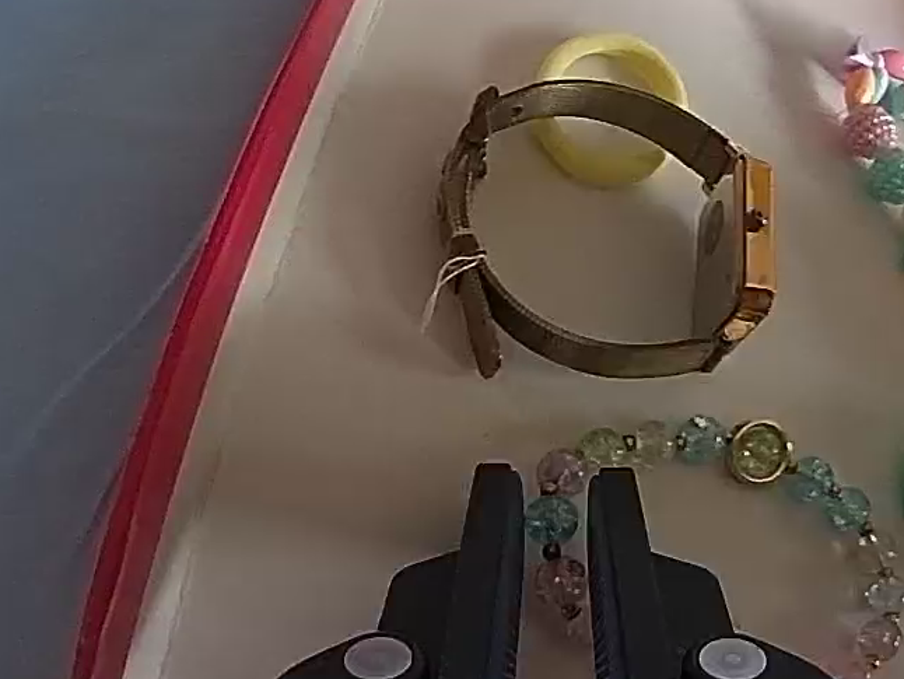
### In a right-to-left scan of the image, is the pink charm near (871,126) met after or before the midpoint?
before

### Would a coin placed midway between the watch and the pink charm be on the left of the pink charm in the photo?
yes

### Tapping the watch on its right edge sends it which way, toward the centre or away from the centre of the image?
toward the centre

